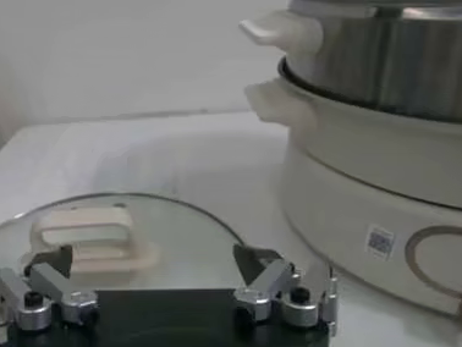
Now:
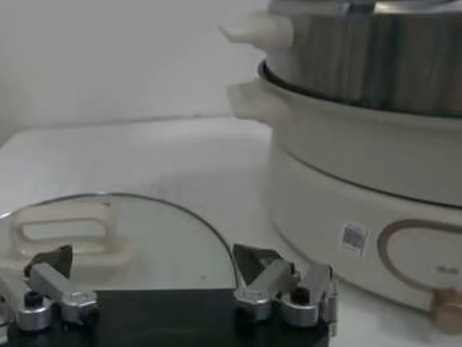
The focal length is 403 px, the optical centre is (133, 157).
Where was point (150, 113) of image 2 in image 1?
[157, 107]
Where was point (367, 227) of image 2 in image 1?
[395, 233]
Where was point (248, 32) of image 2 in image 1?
[276, 34]
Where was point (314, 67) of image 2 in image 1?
[342, 71]
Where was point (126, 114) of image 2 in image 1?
[132, 109]
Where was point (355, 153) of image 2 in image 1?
[383, 158]
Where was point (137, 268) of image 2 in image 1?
[156, 271]
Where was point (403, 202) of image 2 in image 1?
[433, 208]
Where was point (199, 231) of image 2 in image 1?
[217, 232]
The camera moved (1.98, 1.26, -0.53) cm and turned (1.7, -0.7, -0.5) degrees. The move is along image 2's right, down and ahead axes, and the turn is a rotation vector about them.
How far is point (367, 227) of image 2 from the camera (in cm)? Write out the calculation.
In image 1: (395, 233)
Lens distortion: small
Corrected for the turn = (395, 233) rotated by (-1.7, 0.7, 0.5) degrees = (403, 248)
Disparity in x = 403 - 367 = 36 px
Pixels from centre = 403 - 133 = 270 px
Depth = (focal length · move right - pixels from centre · move ahead) / disparity = (403 · 1.98 - 270 · (-0.53)) / 36 = (797.94 - (-143.1)) / 36 = 941.04 / 36 = 26.1 cm
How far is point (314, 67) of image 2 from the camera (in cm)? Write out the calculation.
In image 1: (342, 71)
Lens distortion: small
Corrected for the turn = (342, 71) rotated by (-1.7, 0.7, 0.5) degrees = (348, 85)
Disparity in x = 348 - 314 = 34 px
Pixels from centre = 348 - 133 = 215 px
Depth = (focal length · move right - pixels from centre · move ahead) / disparity = (403 · 1.98 - 215 · (-0.53)) / 34 = (797.94 - (-113.95)) / 34 = 911.89 / 34 = 26.8 cm
